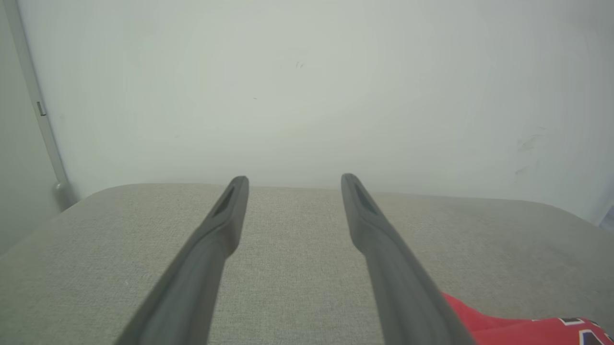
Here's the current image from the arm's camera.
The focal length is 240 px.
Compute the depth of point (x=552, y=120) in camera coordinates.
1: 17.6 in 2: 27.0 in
2
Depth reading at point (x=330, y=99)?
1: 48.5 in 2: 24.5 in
2
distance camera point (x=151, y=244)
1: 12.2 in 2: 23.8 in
1
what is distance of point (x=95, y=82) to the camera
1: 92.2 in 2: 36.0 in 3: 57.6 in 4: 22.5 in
4
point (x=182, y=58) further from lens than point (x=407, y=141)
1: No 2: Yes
1
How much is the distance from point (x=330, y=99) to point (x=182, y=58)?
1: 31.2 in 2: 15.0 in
2
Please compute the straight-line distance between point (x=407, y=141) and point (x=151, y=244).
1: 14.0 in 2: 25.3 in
2
